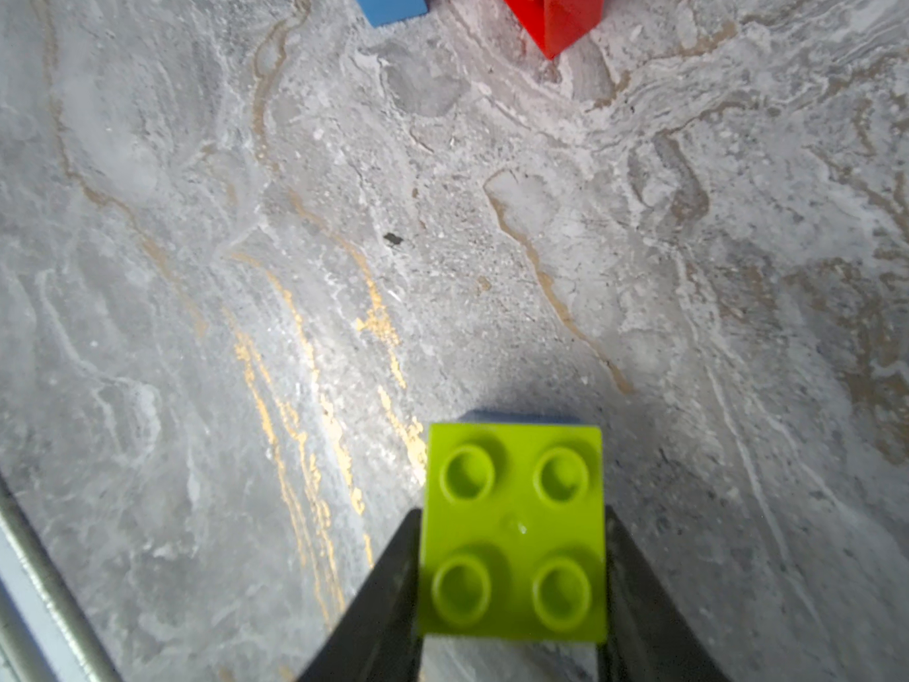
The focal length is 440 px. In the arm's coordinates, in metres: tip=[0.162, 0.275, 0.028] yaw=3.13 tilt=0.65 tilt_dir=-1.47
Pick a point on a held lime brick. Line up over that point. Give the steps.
Held lime brick: at (511, 530)
Going straight down, the gripper lands at: (515, 535)
Offset right in the picture ≈ 0.000 m
Offset up in the picture ≈ 0.006 m
Picture right, in the arm's axes = (cos(yaw), sin(yaw)) = (cos(3.13), sin(3.13)) = (-1.000, 0.012)
Picture up, in the arm's axes = (-sin(yaw), cos(yaw)) = (-0.012, -1.000)
Move = offset right * picture right + offset up * picture up = 0.000 * (-1.000, 0.012) + 0.006 * (-0.012, -1.000) = (0.000, -0.006) m
Target = tip + move = (0.162, 0.275) + (0.000, -0.006) = (0.162, 0.269) m
Length of the move = sqrt(0.000^2 + (-0.006)^2) = 0.006 m
Lined up already (within 0.02 m)? 0.006 < 0.02, so yes
